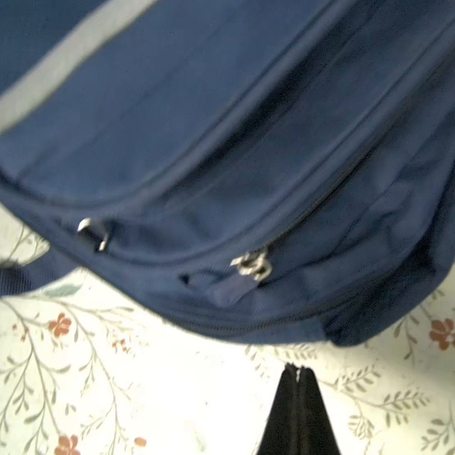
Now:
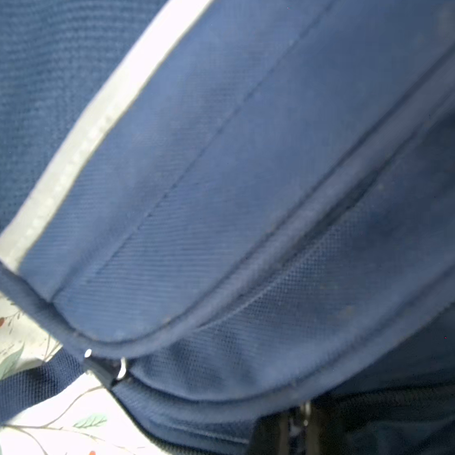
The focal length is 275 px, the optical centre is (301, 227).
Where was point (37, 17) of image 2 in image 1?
out of view
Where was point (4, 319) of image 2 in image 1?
out of view
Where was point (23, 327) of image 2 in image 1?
out of view
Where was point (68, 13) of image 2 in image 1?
out of view
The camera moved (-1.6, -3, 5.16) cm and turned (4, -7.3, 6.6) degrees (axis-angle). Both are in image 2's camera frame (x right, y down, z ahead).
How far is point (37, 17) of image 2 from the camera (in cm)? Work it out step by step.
Match in image 1: out of view, so can't triangulate
Depth by eye ≈ 6.2 cm
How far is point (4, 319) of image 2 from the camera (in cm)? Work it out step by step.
Match in image 1: out of view, so can't triangulate
Depth by eye ≈ 18.6 cm
